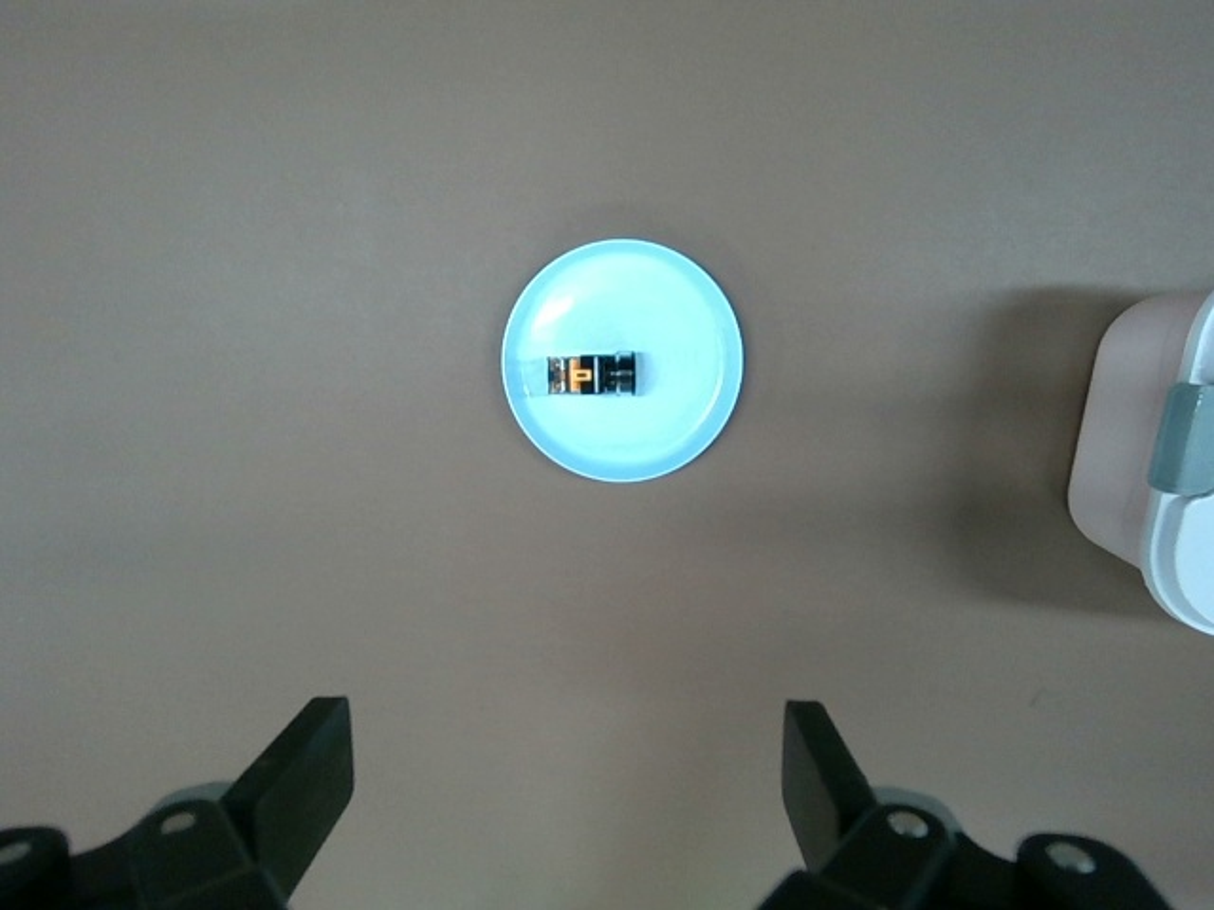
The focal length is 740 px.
Find the true width of the light blue plate. In cm, please.
18.6 centimeters
Would you say the light blue plate or the lid located at column 1178, row 539 is farther from the camera?
The light blue plate sits farther back.
